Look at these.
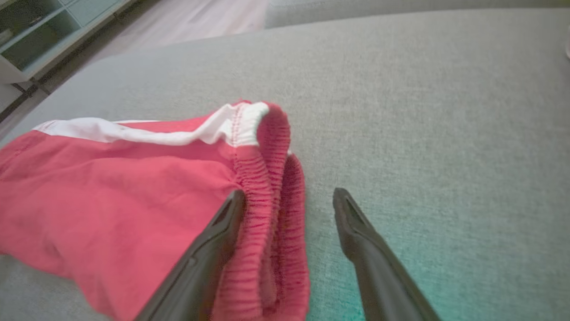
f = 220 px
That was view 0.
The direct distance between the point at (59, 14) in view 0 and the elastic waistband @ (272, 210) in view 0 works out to 92.4 in.
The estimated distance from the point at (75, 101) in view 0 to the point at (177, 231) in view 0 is 13.8 in.
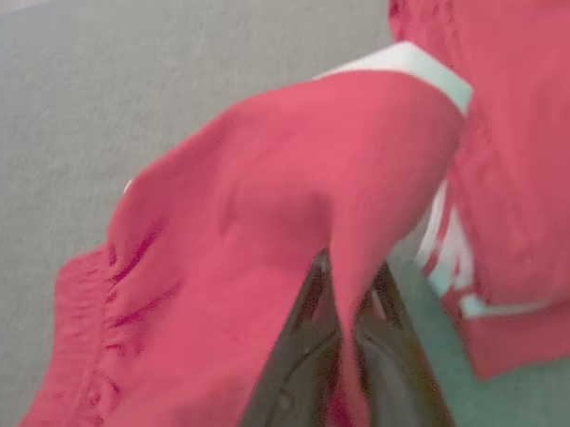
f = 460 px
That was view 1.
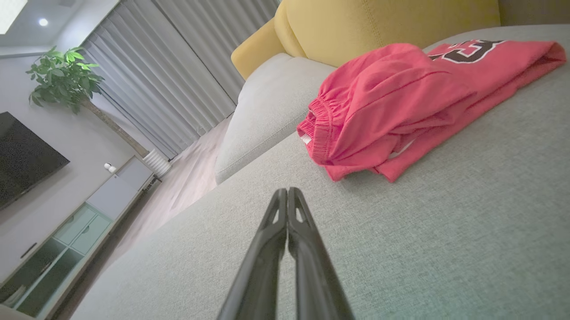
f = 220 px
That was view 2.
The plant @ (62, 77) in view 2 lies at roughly 98.1 in from the camera.
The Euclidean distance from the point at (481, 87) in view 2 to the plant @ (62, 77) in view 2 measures 150.6 in.
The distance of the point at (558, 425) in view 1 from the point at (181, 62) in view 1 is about 10.2 in.
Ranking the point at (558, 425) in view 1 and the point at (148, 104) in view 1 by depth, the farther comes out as the point at (148, 104) in view 1.
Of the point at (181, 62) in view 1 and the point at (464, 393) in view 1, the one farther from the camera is the point at (181, 62) in view 1.
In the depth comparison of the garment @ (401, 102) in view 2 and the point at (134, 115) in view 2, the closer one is the garment @ (401, 102) in view 2.
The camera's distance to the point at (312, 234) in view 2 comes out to 2.9 in.
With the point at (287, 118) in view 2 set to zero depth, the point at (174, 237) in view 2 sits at -9.5 in.
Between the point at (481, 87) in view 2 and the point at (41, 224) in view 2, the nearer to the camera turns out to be the point at (481, 87) in view 2.
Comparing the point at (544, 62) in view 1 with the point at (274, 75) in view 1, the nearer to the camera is the point at (544, 62) in view 1.
